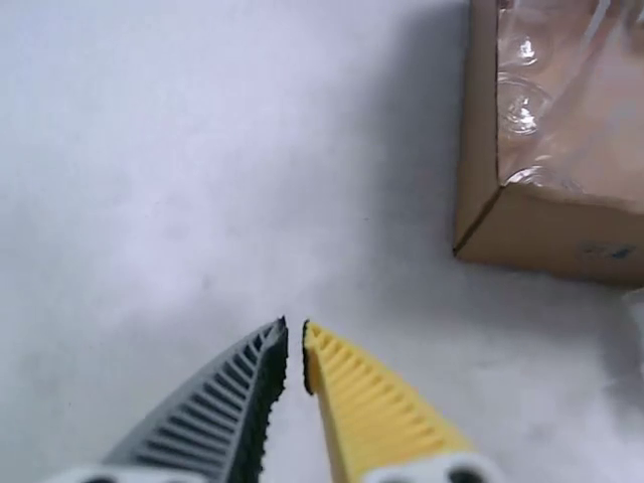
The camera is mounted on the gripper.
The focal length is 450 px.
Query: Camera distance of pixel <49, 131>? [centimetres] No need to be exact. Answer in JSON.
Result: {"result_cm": 19}
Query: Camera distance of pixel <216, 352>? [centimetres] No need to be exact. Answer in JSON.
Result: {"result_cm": 16}
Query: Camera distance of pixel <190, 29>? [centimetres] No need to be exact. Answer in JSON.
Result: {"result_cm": 22}
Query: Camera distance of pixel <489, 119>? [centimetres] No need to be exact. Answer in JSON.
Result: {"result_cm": 16}
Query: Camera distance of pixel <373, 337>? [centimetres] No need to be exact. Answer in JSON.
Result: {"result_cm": 17}
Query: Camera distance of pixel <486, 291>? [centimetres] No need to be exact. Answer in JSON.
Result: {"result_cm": 18}
